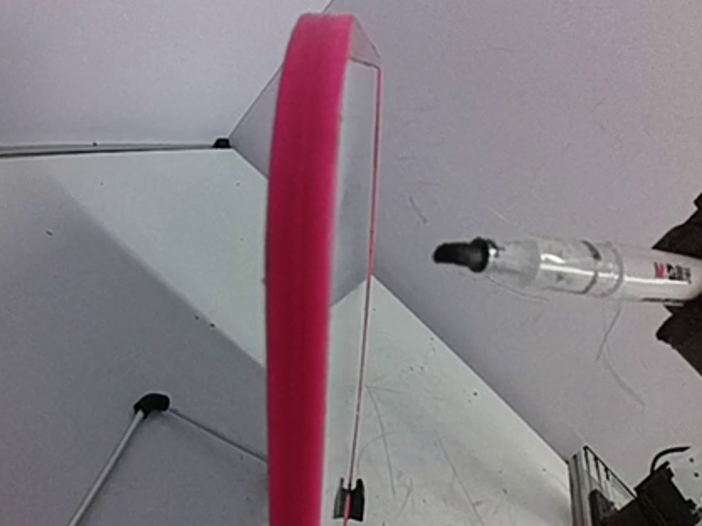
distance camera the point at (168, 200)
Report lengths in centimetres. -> 59.3
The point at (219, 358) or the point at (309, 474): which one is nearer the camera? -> point at (309, 474)
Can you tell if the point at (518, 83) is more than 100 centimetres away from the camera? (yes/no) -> no
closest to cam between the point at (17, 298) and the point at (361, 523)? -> point at (17, 298)
